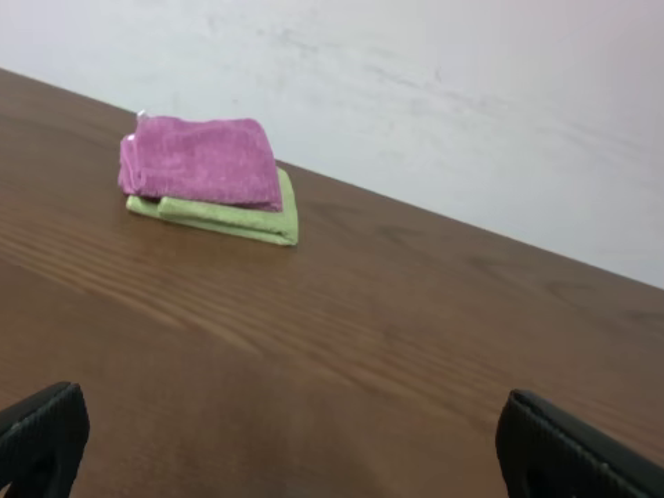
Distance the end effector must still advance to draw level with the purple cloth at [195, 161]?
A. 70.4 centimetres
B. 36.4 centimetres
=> B
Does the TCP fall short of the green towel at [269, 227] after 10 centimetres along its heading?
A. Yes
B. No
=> A
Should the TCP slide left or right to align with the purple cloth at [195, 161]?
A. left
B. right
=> A
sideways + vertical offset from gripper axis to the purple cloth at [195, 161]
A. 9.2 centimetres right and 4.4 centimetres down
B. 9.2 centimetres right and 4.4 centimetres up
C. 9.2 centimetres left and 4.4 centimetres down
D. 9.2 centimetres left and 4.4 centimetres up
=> C
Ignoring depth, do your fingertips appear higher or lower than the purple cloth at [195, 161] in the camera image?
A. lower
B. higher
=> A
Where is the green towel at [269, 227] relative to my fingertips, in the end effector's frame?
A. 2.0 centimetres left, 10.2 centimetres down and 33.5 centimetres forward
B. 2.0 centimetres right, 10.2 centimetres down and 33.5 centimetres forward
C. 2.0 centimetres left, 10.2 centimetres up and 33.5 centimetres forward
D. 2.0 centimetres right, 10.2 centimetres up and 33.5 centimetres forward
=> A
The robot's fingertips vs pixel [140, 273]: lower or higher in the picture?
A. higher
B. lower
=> B
